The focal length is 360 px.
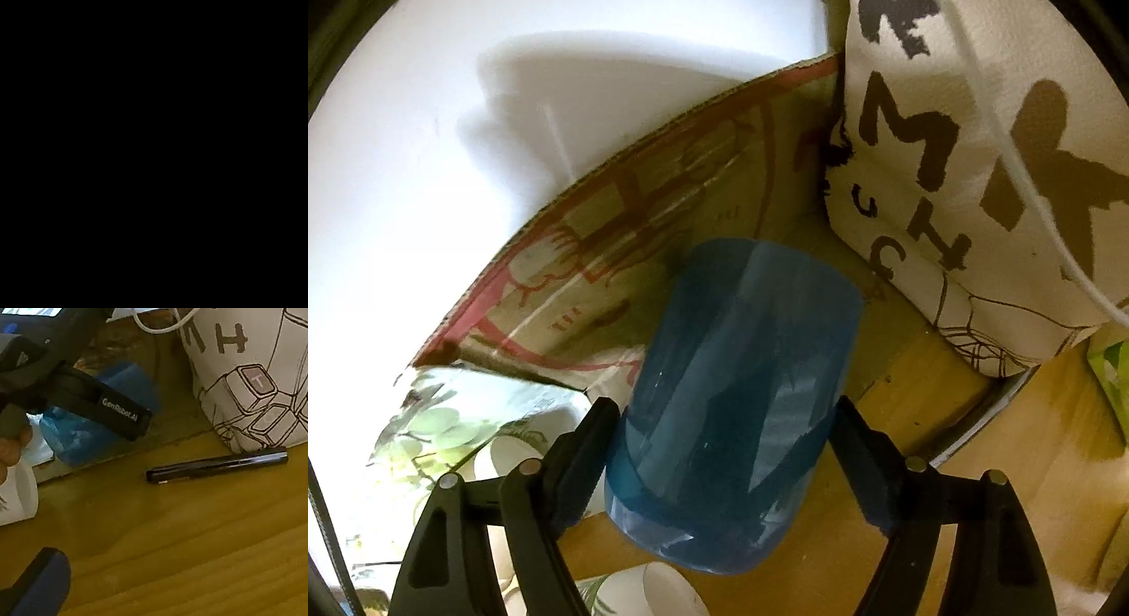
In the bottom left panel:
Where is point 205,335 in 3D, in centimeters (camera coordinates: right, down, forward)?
(3.5, -9.0, 24.0)

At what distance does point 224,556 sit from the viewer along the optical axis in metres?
0.23

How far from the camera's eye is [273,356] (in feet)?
0.76

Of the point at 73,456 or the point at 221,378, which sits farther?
the point at 73,456

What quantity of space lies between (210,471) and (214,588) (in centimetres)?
10.1

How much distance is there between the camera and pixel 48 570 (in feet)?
0.34

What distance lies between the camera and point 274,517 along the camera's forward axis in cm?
23.9

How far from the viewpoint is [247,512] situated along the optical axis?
0.815 feet

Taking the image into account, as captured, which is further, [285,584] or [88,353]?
[88,353]

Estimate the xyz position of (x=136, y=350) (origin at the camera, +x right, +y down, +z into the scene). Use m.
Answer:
(-0.021, -0.115, 0.361)

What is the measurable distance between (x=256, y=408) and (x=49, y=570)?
20.1 centimetres

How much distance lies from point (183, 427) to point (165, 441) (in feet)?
0.08

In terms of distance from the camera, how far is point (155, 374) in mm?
381

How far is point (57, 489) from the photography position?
12.70 inches

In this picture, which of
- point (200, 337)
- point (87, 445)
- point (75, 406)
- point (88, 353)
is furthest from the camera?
point (88, 353)

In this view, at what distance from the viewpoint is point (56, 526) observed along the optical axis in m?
0.29

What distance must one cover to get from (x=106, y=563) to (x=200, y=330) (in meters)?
0.18

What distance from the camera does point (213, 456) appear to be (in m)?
0.30

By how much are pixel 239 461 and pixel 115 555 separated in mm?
120

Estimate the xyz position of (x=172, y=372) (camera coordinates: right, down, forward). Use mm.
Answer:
(19, -97, 382)

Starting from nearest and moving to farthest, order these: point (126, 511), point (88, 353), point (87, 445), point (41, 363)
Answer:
point (41, 363) < point (126, 511) < point (87, 445) < point (88, 353)

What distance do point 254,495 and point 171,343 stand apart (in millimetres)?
191

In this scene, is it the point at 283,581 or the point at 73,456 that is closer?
the point at 283,581
